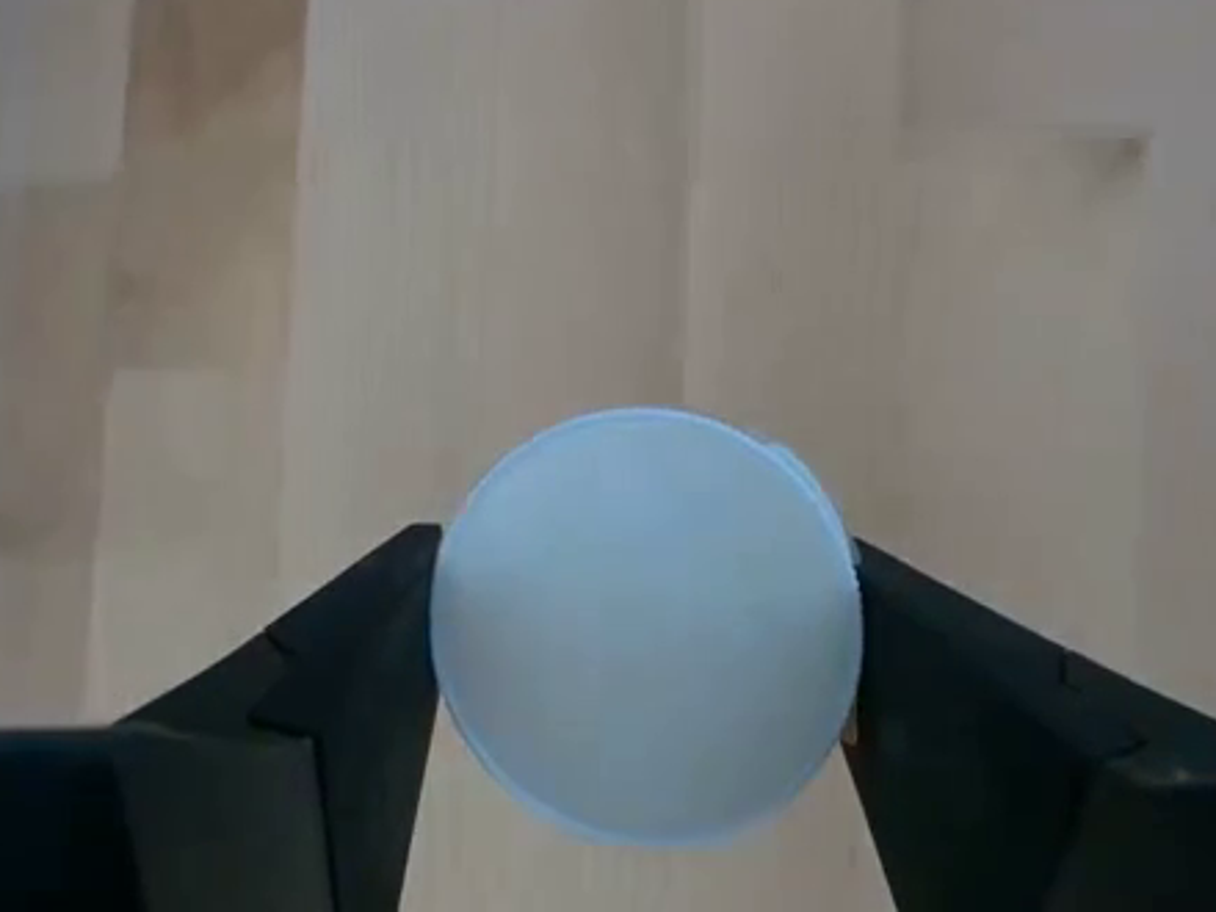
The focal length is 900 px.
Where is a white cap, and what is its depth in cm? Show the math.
Position in the image: (650, 612)
Edge pixels: (646, 410), (646, 841)
Apparent span = 841 - 410 = 431 px
Physical span: about 4.3 cm
Depth = focal length * physical span / apparent span = 900 * 4.3 / 431 = 9.0 cm
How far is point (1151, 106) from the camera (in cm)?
18.6
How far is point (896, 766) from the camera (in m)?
0.085
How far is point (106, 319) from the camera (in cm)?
22.3
